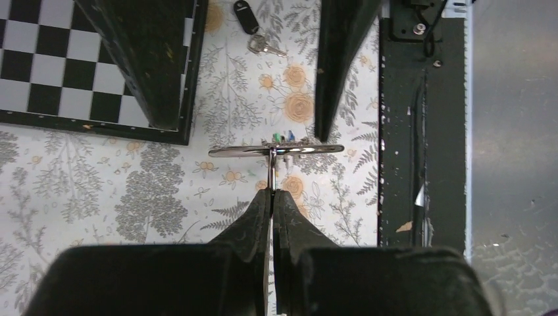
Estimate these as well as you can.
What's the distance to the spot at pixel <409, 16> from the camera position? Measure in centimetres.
38.2 centimetres.
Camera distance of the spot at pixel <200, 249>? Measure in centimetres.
3.4 centimetres.
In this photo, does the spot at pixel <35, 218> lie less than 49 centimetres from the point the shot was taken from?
Yep.
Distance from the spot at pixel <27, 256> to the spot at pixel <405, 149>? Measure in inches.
19.8 inches.
